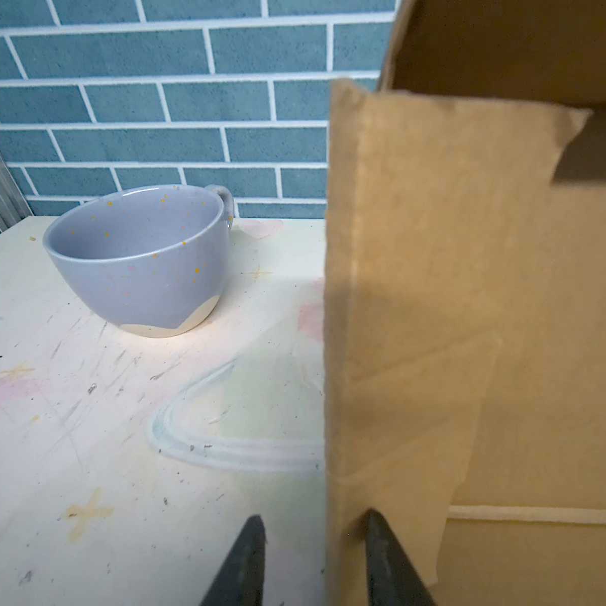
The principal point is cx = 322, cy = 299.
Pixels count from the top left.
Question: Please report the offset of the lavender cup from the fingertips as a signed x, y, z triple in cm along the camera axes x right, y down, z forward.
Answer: (-16.6, -11.8, 19.3)

